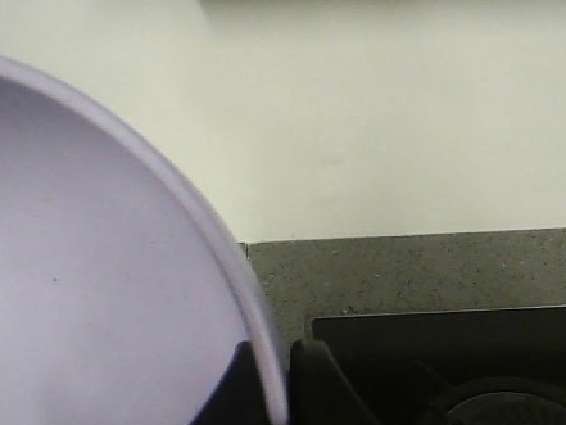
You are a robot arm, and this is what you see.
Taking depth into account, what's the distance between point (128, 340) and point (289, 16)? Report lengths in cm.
39.9
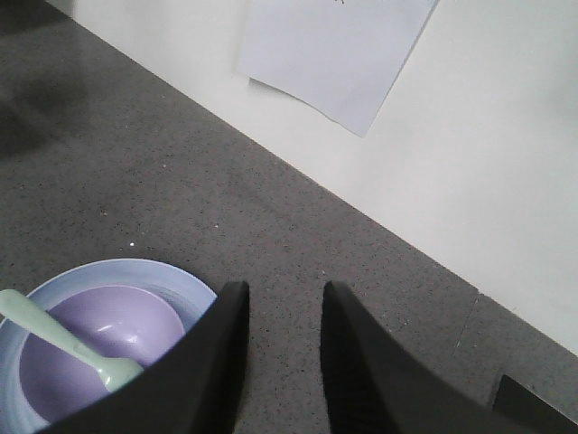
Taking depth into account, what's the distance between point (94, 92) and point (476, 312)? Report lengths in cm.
65.5
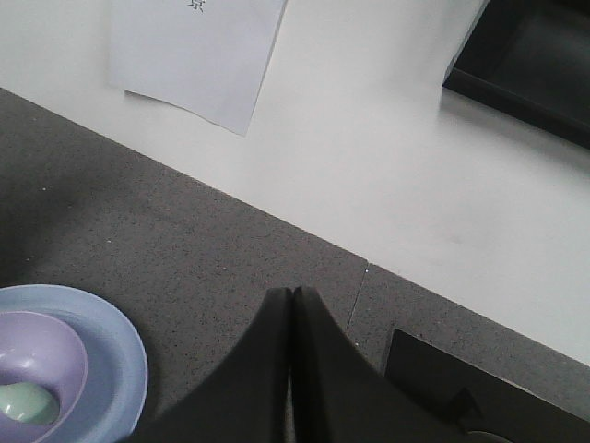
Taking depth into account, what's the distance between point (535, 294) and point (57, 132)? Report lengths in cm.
76.1
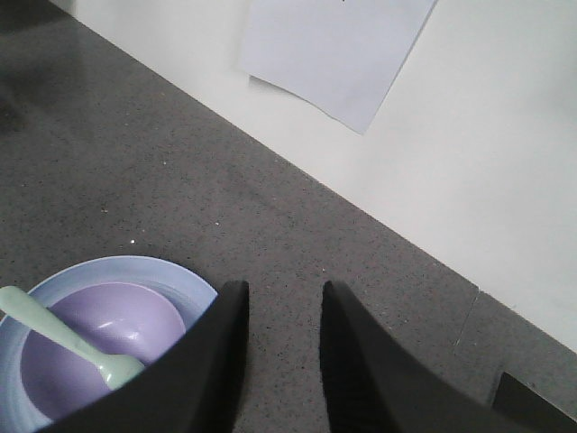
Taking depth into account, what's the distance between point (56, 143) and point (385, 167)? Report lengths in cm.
45.3
